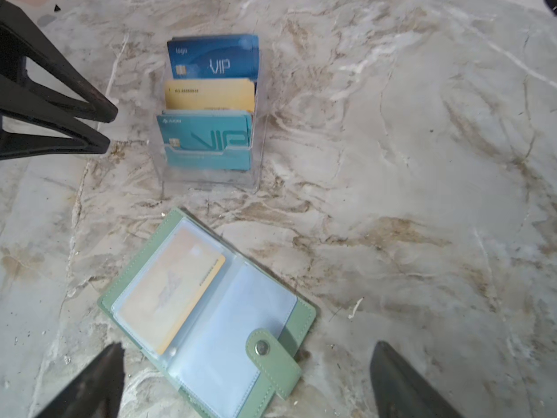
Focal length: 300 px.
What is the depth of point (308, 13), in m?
0.409
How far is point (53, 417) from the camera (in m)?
0.065
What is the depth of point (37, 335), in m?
0.262
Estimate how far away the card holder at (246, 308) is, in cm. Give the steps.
Physical size: about 16.5 cm
Edge pixels: (129, 262), (289, 392)
Size in the image = sqrt((289 - 129)^2 + (392 - 262)^2) = 206 px
Distance = focal length * physical size / size in the image = 300 * 16.5 / 206 = 24.0 cm
